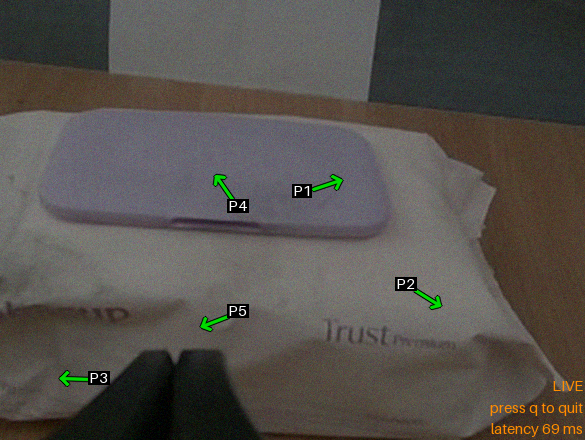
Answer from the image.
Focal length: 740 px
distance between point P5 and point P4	0.051 m
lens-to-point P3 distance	0.224 m
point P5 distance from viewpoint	0.211 m
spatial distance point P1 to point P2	0.052 m
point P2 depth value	0.219 m
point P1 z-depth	0.243 m
